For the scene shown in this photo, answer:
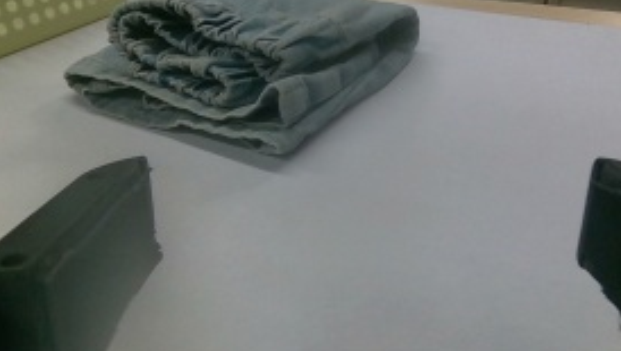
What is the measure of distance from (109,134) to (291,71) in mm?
117

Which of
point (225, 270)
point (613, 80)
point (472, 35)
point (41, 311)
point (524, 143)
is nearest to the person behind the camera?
point (41, 311)

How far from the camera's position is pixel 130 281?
0.279 feet

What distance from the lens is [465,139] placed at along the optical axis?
0.27 meters

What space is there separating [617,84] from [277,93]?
0.707 ft

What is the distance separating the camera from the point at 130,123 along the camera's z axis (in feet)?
1.00

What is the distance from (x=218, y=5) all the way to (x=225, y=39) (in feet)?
0.13

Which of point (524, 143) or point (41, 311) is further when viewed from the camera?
point (524, 143)

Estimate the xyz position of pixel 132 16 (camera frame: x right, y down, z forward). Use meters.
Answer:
(-0.106, -0.095, 0.292)

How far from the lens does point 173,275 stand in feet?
0.67

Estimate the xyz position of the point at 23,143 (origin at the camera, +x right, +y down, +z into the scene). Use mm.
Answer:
(-169, -19, 293)

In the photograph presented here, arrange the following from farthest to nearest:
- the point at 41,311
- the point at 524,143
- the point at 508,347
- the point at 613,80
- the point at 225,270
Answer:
the point at 613,80
the point at 524,143
the point at 225,270
the point at 508,347
the point at 41,311

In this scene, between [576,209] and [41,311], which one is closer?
[41,311]

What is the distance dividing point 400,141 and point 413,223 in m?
0.07

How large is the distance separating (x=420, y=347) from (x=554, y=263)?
67 mm

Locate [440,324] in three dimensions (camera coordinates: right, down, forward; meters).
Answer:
(0.046, 0.052, 0.175)

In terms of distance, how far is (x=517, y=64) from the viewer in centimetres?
33.2

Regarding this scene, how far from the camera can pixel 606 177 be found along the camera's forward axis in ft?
0.28

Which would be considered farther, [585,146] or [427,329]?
[585,146]

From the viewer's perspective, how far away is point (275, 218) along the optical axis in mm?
226

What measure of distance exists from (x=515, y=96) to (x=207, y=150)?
7.42 inches

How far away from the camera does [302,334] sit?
17.6cm

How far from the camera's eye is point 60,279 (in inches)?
2.50
